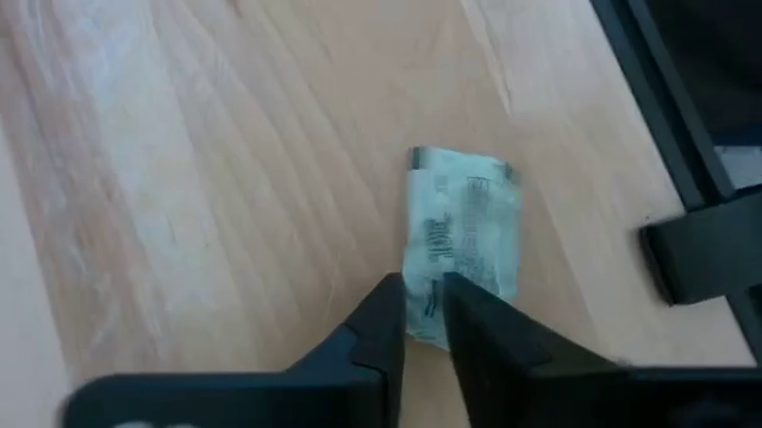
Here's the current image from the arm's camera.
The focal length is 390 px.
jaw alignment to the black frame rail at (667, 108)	0.068 m to the right; 0.048 m up
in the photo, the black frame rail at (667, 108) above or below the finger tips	above
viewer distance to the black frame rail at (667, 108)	0.105 m
